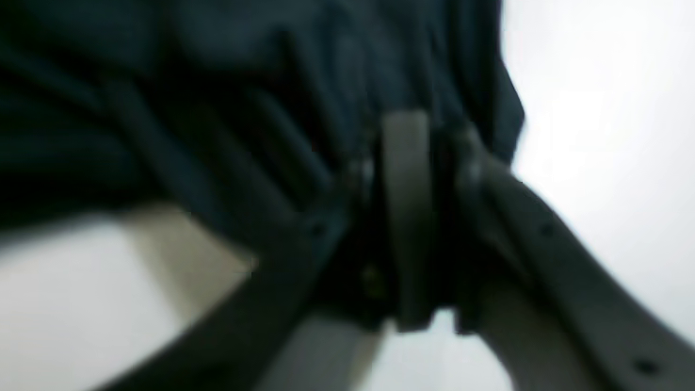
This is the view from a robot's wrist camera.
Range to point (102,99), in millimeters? approx. 183 millimeters
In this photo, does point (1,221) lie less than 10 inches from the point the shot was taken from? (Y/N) Y
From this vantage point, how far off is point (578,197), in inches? approx. 7.4 inches
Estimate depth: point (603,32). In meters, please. approx. 0.214 meters
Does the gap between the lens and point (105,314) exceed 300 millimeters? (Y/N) N
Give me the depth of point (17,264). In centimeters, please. approx. 17.9 centimeters
